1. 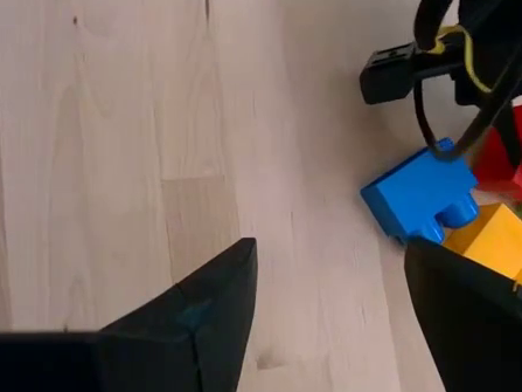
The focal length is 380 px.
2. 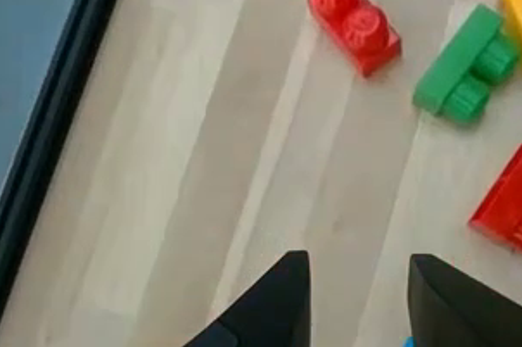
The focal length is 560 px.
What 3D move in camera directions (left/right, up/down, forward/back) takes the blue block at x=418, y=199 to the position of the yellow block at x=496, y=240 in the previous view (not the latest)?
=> Right: 2.1 inches, down: 1.1 inches and forward: 0.2 inches
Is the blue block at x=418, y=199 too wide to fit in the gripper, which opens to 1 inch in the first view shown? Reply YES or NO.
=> YES
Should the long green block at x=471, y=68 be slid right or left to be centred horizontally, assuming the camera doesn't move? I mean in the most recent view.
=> Left
